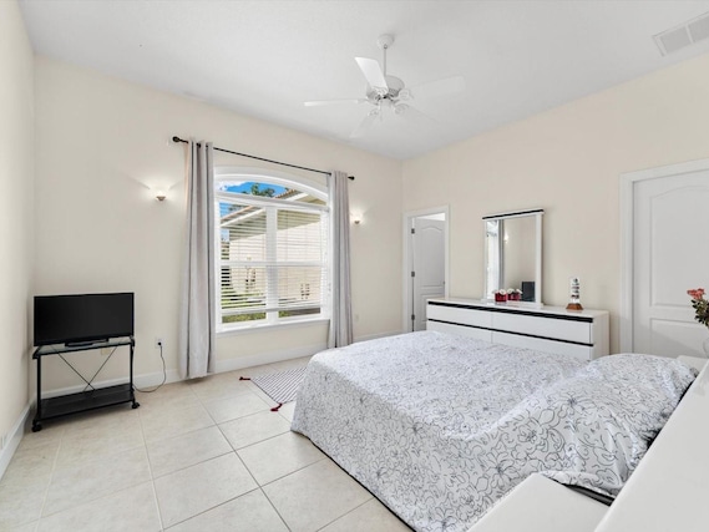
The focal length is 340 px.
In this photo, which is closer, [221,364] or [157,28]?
[157,28]

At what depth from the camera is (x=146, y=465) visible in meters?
2.20

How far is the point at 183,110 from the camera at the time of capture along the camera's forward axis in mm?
3786

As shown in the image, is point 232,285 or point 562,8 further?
point 232,285

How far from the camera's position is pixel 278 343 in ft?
14.8

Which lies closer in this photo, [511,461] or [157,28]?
[511,461]

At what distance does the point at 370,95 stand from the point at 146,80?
7.68 ft

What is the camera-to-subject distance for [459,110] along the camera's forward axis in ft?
12.8

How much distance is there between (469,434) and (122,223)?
3.60 meters

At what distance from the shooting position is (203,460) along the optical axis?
7.36 ft

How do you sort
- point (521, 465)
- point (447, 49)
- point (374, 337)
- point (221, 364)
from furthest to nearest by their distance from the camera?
1. point (374, 337)
2. point (221, 364)
3. point (447, 49)
4. point (521, 465)

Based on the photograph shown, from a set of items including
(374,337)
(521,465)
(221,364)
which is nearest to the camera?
(521,465)

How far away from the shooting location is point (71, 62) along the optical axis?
10.6ft

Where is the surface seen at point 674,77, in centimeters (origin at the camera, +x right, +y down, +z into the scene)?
(289, -169, 297)

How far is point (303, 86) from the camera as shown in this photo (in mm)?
3456

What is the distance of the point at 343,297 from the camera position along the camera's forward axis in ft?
15.9

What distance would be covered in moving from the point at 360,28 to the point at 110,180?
271 centimetres

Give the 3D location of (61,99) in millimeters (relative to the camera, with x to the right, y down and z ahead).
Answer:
(-2630, -1504, 3196)

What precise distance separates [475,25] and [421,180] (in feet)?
9.68

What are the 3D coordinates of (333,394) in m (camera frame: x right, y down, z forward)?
(-0.13, 0.82, 2.20)

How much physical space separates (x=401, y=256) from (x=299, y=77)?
126 inches

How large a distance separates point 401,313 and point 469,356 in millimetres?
3374

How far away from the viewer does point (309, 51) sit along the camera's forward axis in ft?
9.55
